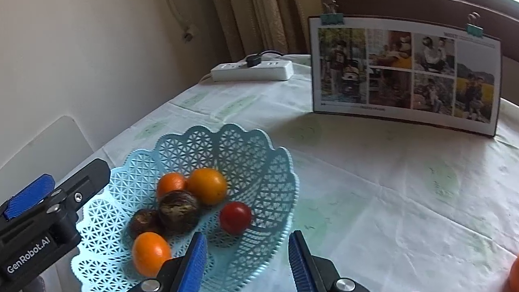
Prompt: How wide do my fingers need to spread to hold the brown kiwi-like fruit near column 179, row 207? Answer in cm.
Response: 4.1 cm

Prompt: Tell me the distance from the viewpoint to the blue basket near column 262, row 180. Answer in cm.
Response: 23.8 cm

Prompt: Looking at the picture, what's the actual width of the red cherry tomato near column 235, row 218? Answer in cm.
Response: 2.8 cm

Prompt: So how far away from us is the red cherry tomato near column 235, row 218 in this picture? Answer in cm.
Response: 21.1 cm

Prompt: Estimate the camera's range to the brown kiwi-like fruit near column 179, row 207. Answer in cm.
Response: 22.1 cm

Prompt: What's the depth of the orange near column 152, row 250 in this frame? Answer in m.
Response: 0.193 m

